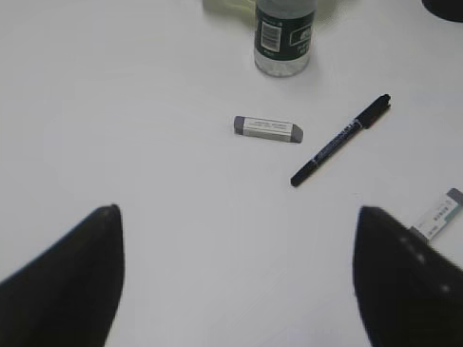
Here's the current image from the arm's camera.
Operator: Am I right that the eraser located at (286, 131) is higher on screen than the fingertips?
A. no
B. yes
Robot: B
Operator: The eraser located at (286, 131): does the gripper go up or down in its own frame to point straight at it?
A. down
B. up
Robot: A
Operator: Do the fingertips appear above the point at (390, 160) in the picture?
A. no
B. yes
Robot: A
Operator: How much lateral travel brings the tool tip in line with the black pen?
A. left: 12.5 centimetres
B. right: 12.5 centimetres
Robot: B
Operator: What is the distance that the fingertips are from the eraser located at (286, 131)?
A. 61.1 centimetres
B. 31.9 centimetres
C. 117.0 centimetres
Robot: B
